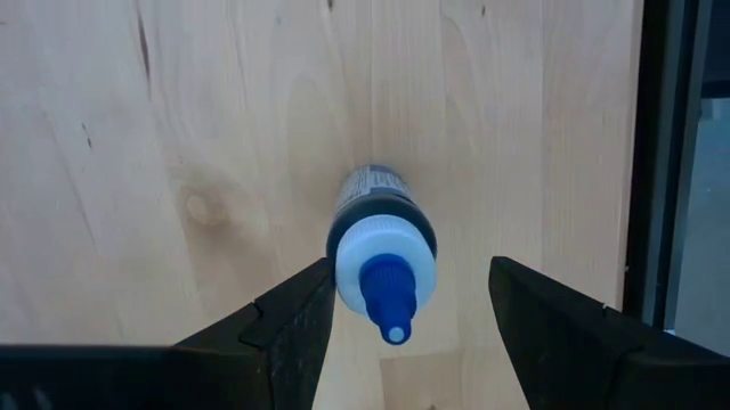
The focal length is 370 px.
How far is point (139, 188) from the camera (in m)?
0.191
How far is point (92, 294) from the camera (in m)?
0.201
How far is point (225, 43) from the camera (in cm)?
18.0
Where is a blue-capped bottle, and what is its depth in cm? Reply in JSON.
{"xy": [381, 240], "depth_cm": 9.9}
